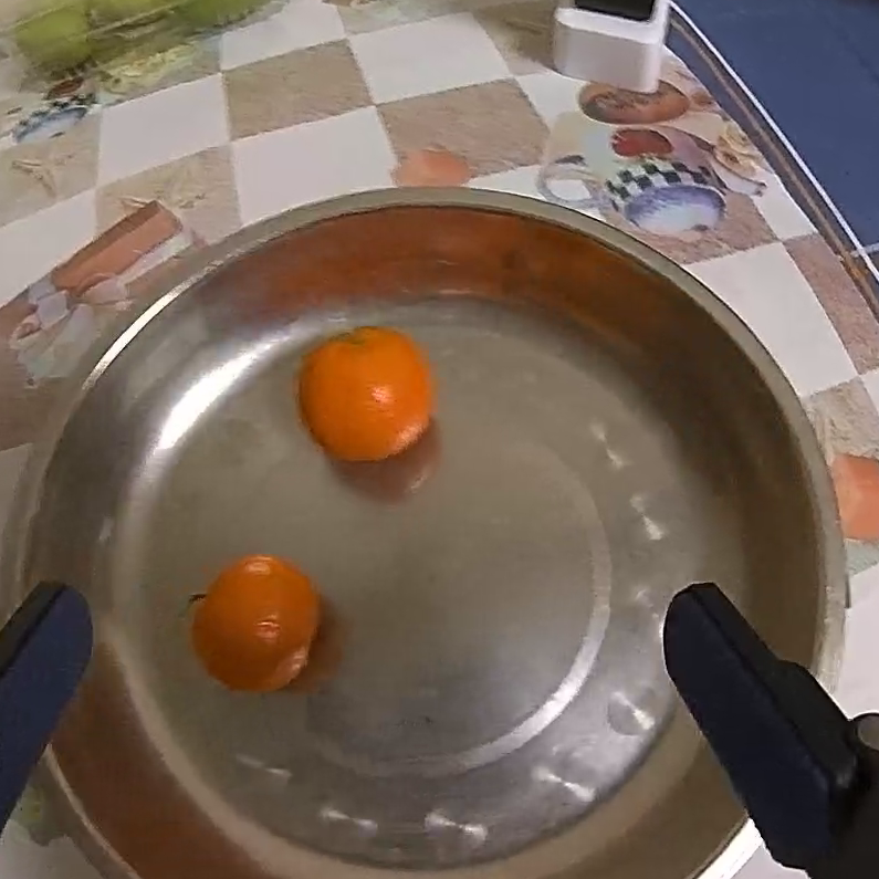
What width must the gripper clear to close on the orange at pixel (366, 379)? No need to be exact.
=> roughly 4 cm
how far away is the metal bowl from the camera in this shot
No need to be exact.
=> roughly 16 cm
